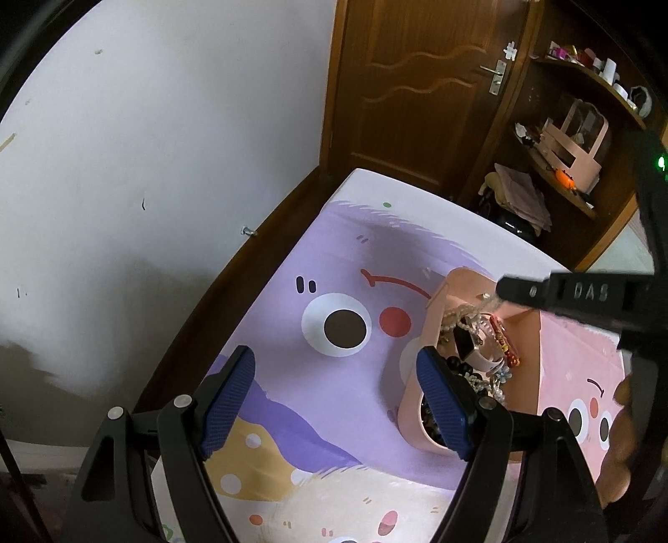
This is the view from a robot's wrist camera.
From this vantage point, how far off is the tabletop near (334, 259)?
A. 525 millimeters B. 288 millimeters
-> B
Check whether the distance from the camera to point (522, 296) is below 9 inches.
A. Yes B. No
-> A
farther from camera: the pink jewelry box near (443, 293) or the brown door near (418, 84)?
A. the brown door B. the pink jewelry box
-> A
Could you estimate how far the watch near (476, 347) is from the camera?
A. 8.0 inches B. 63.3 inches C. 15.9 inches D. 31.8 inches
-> A
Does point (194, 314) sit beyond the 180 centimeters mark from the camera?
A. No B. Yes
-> A
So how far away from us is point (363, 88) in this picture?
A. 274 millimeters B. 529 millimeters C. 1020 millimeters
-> C
